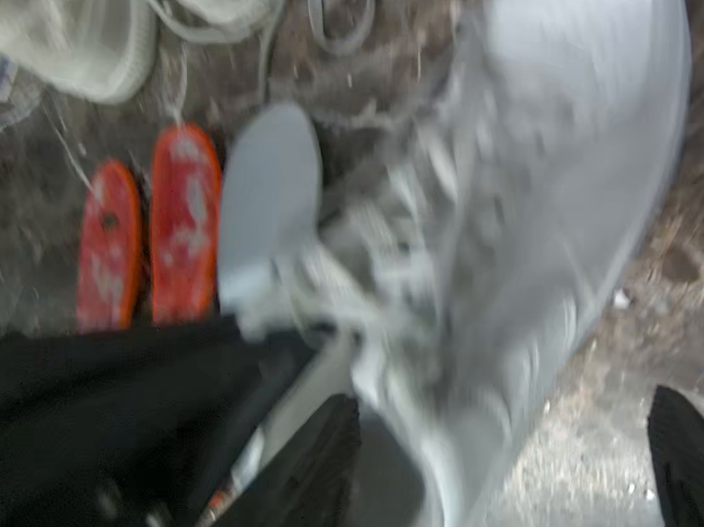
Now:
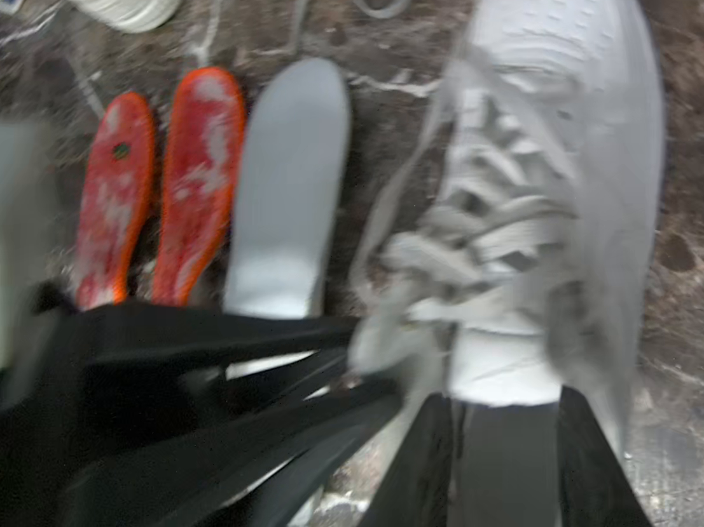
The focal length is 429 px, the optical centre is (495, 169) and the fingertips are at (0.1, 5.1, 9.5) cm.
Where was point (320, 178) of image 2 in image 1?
[297, 226]
